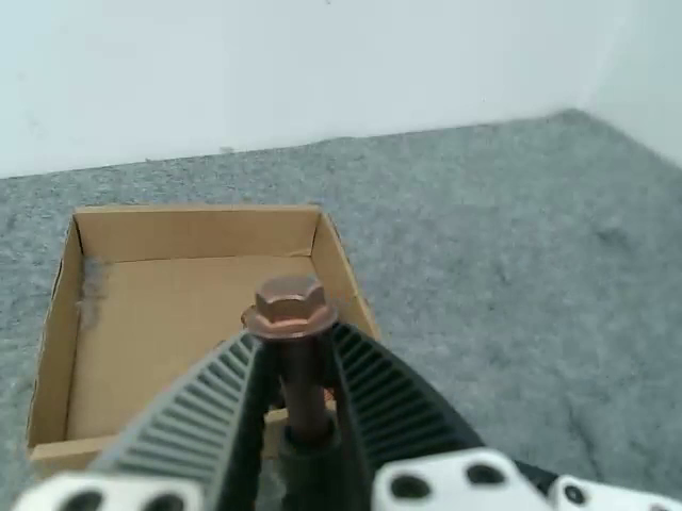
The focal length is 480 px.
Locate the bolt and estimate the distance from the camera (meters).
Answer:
(288, 320), 0.112 meters

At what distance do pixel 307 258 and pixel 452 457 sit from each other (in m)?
0.349

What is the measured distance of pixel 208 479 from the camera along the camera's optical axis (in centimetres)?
7.5

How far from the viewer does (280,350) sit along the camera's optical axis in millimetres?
115

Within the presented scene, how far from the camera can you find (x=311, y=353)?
117mm

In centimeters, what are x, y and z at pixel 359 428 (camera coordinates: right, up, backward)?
(0.5, -3.2, -8.9)

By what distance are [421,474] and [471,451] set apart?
0.010 m

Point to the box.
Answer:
[64, 320]

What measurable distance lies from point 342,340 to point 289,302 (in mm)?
16

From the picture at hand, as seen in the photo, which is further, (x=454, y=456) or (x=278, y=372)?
(x=278, y=372)

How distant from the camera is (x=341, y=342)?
0.115 metres

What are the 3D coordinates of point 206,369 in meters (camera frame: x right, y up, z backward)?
(-0.026, -0.024, -0.101)

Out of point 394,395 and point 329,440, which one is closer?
point 394,395

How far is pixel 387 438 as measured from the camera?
0.282 ft

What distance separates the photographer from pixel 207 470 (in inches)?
3.01

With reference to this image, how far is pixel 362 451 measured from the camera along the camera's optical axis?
84mm

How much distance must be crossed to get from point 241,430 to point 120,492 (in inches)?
0.90

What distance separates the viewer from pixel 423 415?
8.7cm
